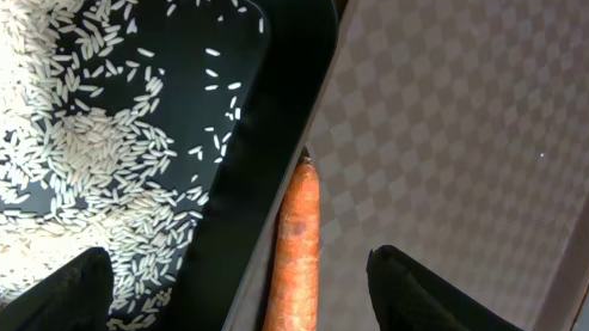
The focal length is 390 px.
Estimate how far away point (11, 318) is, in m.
0.061
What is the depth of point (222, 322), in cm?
15.3
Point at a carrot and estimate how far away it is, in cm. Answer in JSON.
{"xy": [293, 298], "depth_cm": 18.8}
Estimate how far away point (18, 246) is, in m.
0.155
